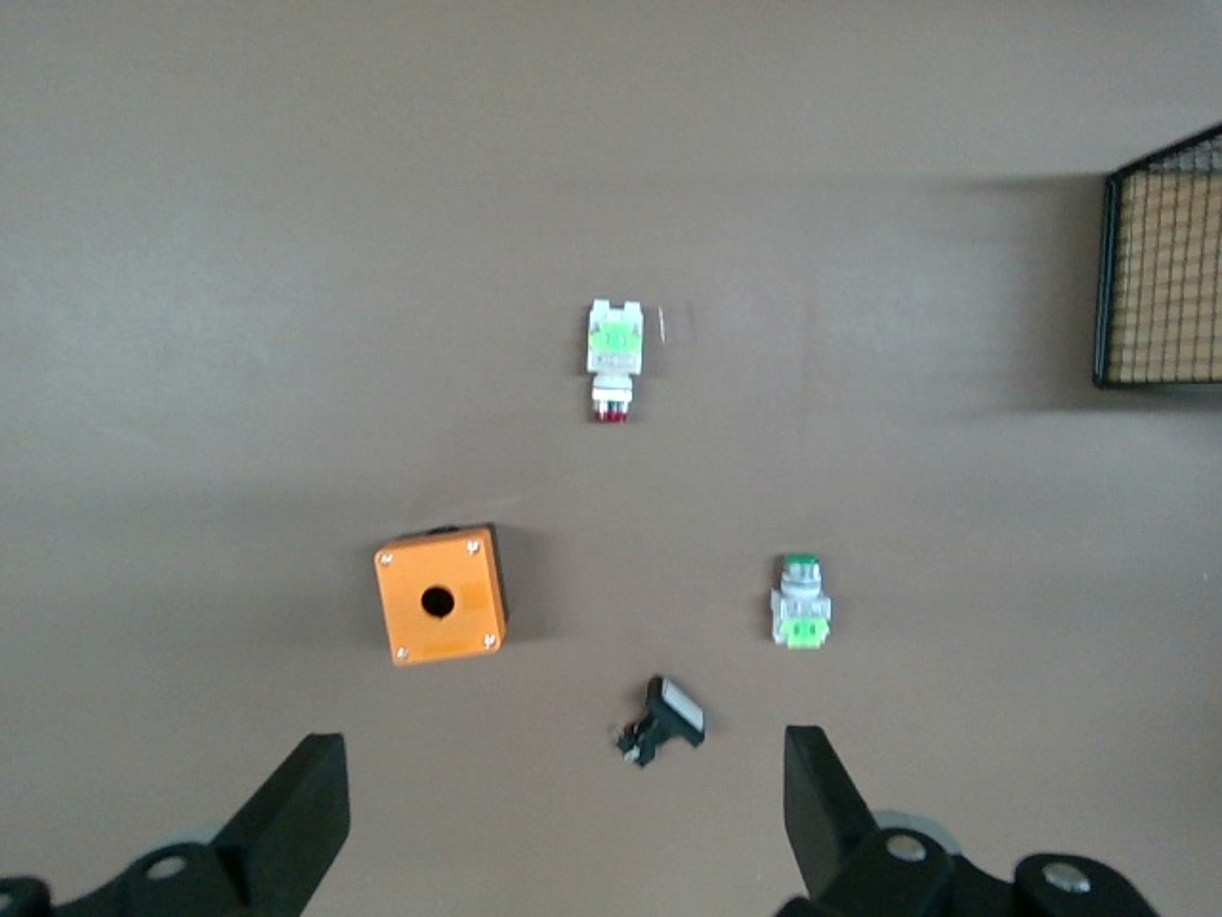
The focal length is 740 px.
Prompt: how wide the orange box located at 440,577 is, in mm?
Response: 77 millimeters

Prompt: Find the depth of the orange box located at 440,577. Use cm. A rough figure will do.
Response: 48 centimeters

